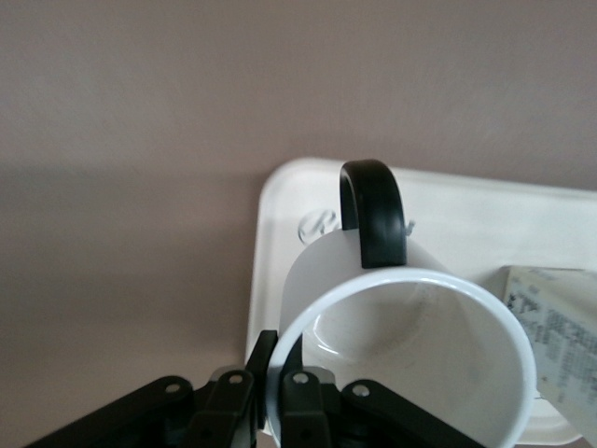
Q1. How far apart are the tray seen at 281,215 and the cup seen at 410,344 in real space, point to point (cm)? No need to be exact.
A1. 12 cm

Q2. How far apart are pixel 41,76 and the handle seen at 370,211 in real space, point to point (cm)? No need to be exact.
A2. 24 cm

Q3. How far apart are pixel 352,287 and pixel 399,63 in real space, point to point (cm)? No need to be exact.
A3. 19 cm

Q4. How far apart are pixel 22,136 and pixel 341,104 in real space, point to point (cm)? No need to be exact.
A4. 22 cm

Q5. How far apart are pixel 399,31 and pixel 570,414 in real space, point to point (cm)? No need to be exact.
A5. 27 cm

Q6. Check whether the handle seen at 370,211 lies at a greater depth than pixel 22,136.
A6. No

